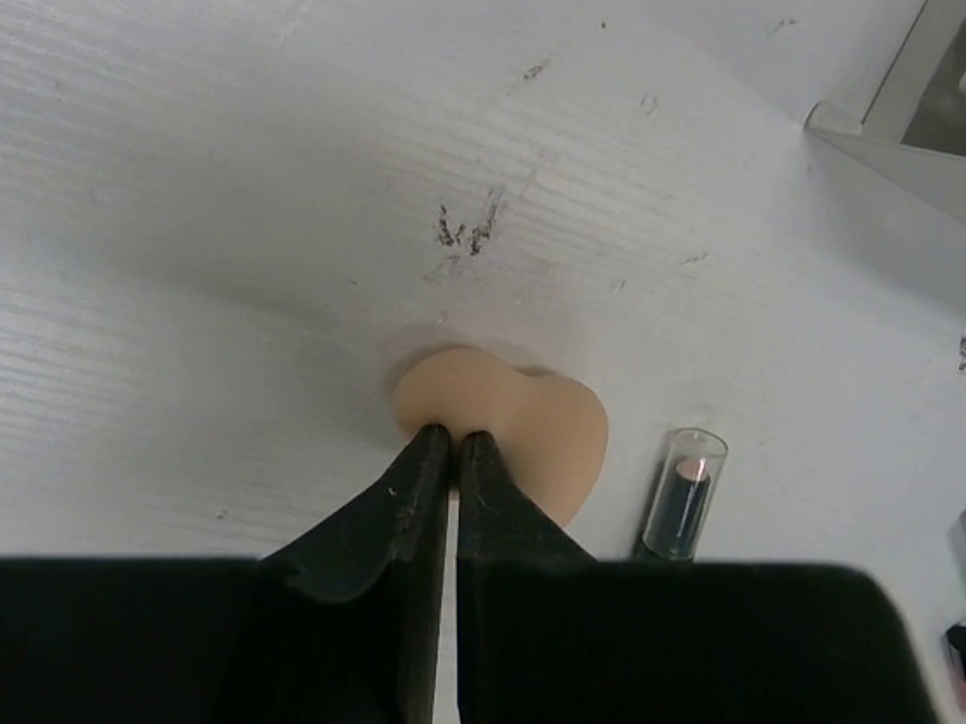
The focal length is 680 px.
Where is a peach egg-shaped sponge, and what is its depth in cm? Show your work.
Pixel: (546, 421)
Opposite edges: (417, 364), (600, 471)
Span in pixels = √((600 - 417)² + (471 - 364)²) = 212 px
Physical span ≈ 5.2 cm
Depth = focal length × physical span / span in pixels = 680 × 5.2 / 212 = 16.7 cm
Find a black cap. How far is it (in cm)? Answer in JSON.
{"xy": [963, 641], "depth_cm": 32.5}
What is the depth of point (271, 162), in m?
0.13
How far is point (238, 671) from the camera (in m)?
0.03
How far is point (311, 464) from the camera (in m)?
0.16
